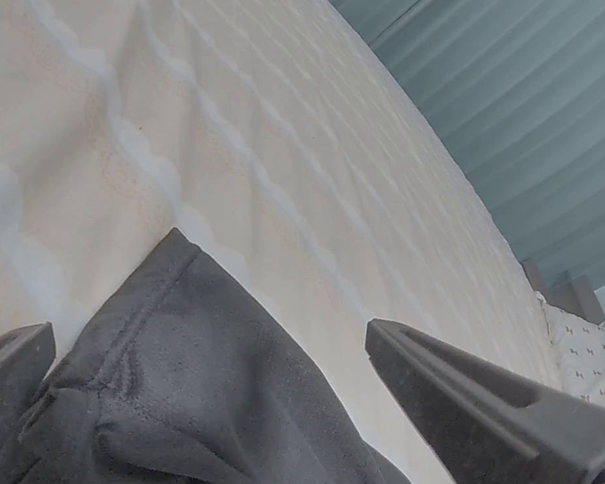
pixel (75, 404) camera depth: 3.3 inches
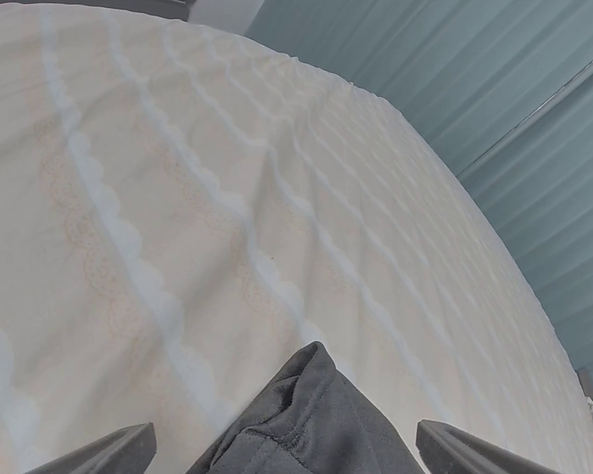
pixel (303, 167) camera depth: 11.9 inches
